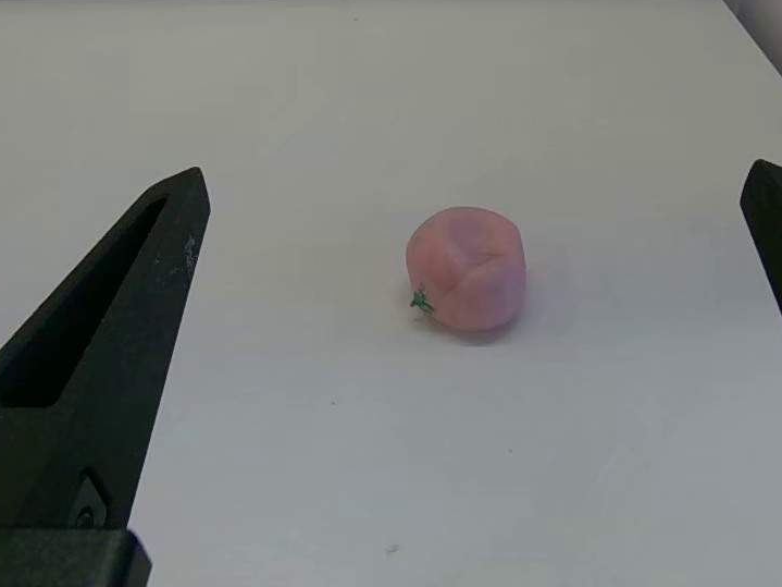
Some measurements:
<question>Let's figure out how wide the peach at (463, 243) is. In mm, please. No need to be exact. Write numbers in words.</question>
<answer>sixty-three millimetres</answer>
